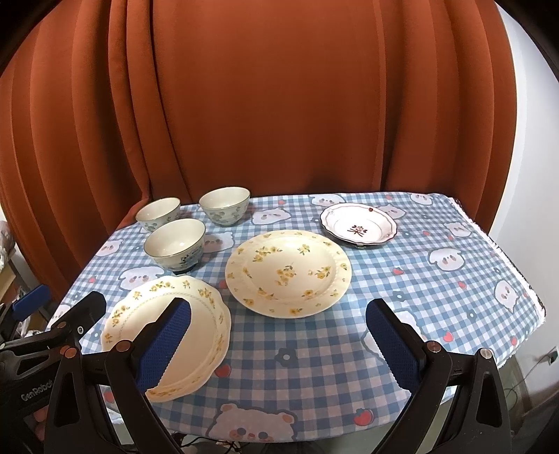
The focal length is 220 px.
Is the deep yellow-flower plate near (280, 273) narrower than a width of 0.26 m? Answer yes or no.
Answer:
Yes
Which is it for the blue checked cloth near (313, 377) to reach the small pink-flower plate near (360, 224): farther from the camera, or closer to it?
Answer:
Farther
Tell me whether the deep yellow-flower plate near (280, 273) needs to go down or up in the image to reach the blue checked cloth near (313, 377).
Answer:
Down
the move from the deep yellow-flower plate near (280, 273) to the small pink-flower plate near (360, 224) in camera left/right, up/down, forward/back?
Answer:
Right 0.196 m, then up 0.096 m, then forward 0.119 m
